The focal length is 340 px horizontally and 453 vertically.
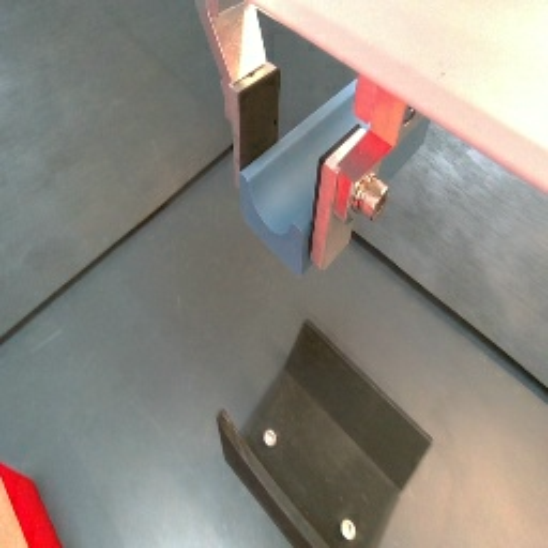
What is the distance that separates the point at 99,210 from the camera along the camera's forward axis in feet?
1.152

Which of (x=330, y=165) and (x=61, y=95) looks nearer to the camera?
(x=330, y=165)

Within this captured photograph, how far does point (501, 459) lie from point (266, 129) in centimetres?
28.9

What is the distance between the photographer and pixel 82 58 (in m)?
0.337

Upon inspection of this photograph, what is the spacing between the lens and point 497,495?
267 millimetres

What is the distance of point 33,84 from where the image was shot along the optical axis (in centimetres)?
31.4

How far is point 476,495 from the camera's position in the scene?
26.6cm

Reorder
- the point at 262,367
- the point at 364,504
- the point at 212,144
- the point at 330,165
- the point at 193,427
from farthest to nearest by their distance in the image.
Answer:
the point at 212,144, the point at 262,367, the point at 193,427, the point at 364,504, the point at 330,165

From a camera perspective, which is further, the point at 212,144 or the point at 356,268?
the point at 212,144

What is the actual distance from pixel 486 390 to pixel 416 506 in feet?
0.369

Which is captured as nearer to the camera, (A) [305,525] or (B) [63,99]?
(A) [305,525]

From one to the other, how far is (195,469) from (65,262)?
0.205 meters

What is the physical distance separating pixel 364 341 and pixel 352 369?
5.9 cm

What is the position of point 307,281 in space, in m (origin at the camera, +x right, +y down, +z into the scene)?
(0.042, 0.004, 0.356)

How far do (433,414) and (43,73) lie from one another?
1.423 ft

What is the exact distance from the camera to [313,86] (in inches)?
15.65

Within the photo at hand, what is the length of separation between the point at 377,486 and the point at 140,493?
18.5cm

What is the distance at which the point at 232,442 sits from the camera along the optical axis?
216mm

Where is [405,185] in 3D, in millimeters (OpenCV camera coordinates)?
(146, -73, 353)

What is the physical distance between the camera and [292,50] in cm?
40.9

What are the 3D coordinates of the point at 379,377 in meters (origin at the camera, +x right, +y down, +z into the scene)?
(0.104, 0.070, 0.309)

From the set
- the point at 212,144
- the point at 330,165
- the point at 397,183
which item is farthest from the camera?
the point at 212,144

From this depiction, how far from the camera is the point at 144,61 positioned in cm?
37.1
